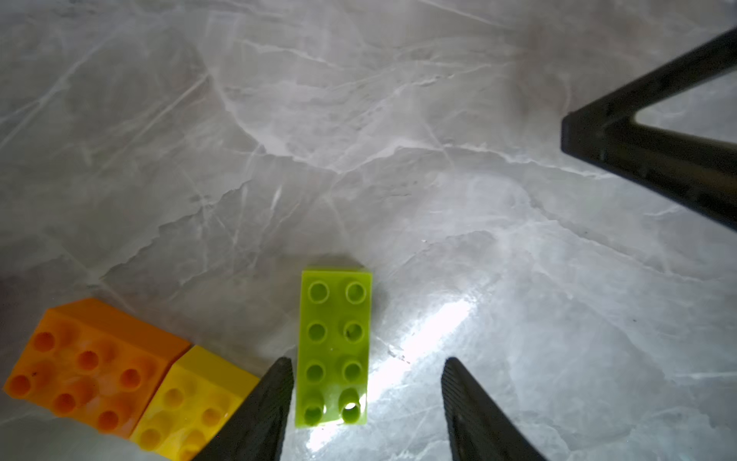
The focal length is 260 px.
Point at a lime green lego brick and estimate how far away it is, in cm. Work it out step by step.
Position in the image: (334, 347)
Opposite edges: (297, 347), (369, 350)
Span in pixels = sqrt((369 - 297)**2 + (350 - 347)**2) = 72 px
True span ~ 3.1 cm
Distance from the camera = focal length * true span / span in pixels = 260 * 3.1 / 72 = 11.2 cm
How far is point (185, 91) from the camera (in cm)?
12.5
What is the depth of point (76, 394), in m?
0.097
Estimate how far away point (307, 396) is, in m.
0.110
